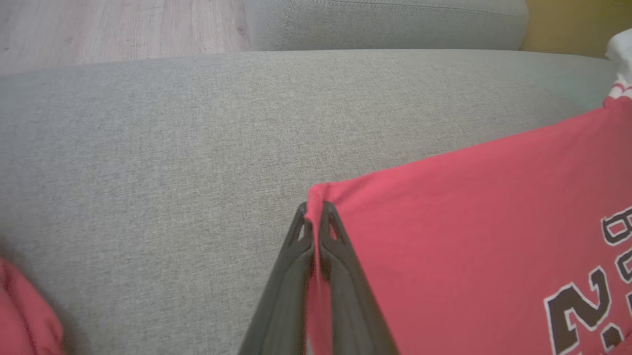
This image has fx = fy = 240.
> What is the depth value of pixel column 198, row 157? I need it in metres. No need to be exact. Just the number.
0.18
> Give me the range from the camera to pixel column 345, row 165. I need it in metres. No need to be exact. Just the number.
0.19
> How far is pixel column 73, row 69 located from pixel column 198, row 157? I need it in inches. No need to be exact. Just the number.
6
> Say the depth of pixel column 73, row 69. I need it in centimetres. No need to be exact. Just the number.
21
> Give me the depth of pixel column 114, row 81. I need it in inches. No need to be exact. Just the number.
8
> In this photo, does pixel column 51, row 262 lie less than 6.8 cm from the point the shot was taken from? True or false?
false
